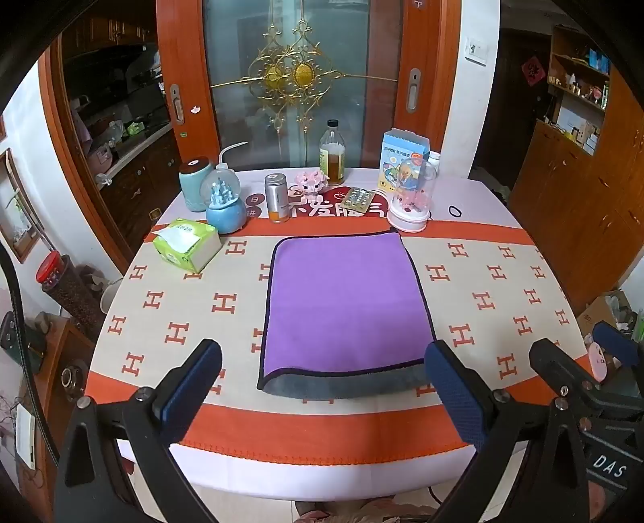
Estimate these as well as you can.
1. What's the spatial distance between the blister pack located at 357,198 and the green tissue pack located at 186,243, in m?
About 0.449 m, straight-line.
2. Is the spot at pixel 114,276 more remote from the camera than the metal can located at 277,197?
yep
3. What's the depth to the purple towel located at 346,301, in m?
It's roughly 0.438 m from the lens.
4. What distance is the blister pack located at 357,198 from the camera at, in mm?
Its depth is about 654 mm.
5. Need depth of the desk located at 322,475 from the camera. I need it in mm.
The desk located at 322,475 sits about 252 mm away.
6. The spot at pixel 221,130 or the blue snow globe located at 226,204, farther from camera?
The spot at pixel 221,130 is farther.
